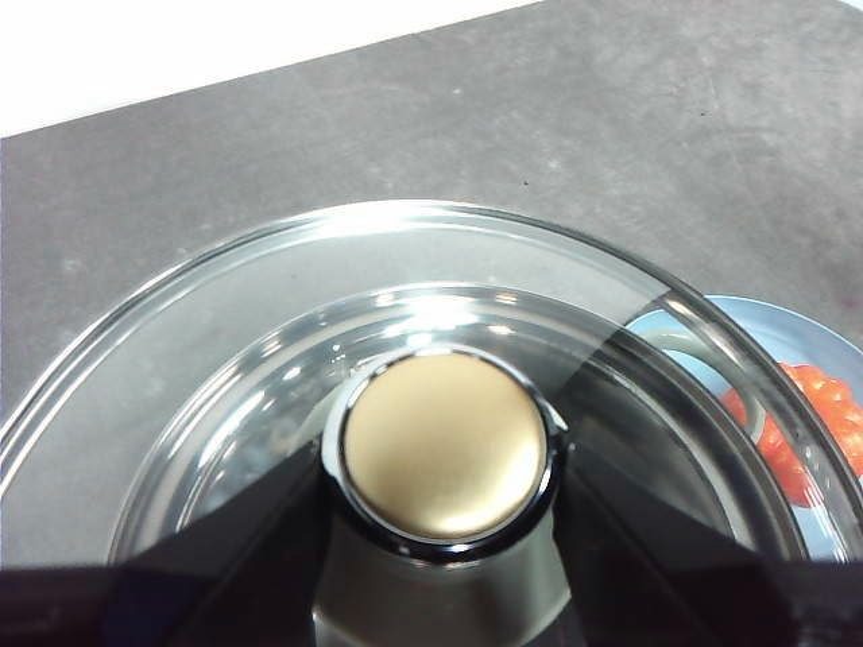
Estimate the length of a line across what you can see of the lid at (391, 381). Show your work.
True span ≈ 19.1 cm
Edges: (37, 384), (788, 379)
Span in the image = √((788 - 37)² + (384 - 379)²) = 751 px
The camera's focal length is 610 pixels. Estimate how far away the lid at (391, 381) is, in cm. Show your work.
Distance = focal length × true span / span in the image = 610 × 19.1 / 751 = 15.5 cm
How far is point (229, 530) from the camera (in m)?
0.088
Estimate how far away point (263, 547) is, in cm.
8.7
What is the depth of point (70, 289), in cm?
45.7
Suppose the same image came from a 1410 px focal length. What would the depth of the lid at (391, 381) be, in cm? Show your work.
Distance = focal length × true span / span in the image = 1410 × 19.1 / 751 = 35.9 cm
